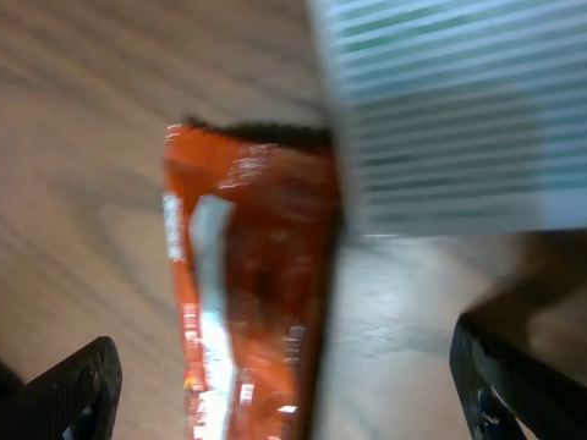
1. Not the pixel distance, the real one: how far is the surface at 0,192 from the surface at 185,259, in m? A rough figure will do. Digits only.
0.11
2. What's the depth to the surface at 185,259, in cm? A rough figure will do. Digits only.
11
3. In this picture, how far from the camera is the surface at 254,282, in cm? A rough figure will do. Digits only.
10
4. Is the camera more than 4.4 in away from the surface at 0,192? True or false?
True
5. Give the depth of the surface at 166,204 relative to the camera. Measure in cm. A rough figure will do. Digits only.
12
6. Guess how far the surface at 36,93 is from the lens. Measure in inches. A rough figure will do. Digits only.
5
